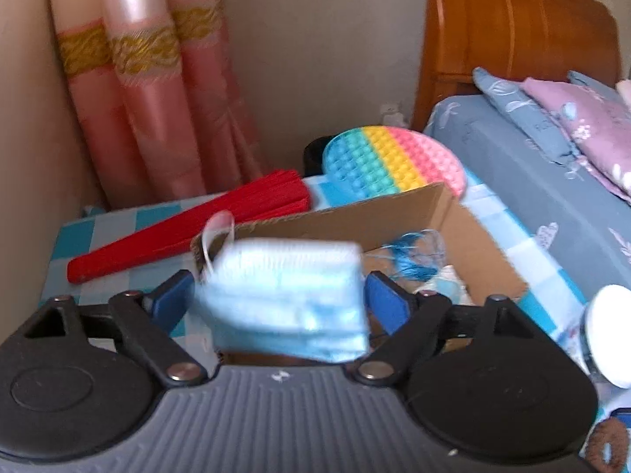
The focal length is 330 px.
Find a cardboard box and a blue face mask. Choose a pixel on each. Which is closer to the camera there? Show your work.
Cardboard box: pixel (372, 223), depth ≈ 27.3 cm
Blue face mask: pixel (292, 298), depth ≈ 11.8 cm
Compare the depths: 11.8 < 27.3
Closer: blue face mask
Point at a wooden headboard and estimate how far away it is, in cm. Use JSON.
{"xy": [506, 10], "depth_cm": 79.3}
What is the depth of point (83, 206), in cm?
41.5
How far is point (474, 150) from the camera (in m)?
0.777
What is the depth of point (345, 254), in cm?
12.6
